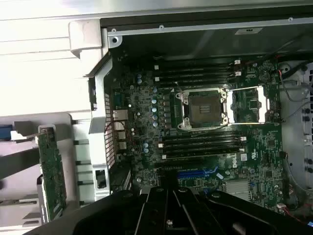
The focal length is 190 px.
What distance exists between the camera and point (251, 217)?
0.083 metres

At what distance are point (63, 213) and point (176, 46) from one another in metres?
0.333

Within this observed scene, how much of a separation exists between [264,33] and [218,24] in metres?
0.091

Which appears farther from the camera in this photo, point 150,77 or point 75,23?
point 150,77

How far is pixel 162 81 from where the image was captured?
0.346 m

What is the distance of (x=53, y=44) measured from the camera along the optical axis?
363mm

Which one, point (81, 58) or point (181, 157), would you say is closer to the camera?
point (81, 58)

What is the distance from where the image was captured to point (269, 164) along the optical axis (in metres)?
0.358

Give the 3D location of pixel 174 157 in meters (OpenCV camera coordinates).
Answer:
(0.033, 0.066, 0.342)

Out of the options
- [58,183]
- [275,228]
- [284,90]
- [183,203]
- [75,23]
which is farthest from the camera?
[284,90]

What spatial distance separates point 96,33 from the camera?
0.650 feet

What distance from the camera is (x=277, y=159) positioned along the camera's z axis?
0.358 meters

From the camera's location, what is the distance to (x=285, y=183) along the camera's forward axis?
14.19 inches

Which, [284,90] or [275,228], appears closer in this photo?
[275,228]

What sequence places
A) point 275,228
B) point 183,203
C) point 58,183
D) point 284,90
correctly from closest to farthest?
point 275,228 → point 183,203 → point 58,183 → point 284,90

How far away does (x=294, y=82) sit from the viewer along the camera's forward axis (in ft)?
1.200

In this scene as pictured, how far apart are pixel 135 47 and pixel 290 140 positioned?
0.331m

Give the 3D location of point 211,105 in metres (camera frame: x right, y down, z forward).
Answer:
(0.102, -0.025, 0.351)

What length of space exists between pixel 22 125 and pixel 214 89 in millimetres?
352

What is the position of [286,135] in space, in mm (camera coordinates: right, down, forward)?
(246, 29, 359)

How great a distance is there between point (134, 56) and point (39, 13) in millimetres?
220

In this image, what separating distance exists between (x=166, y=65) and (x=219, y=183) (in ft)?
0.782

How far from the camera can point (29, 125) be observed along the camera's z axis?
36.0cm
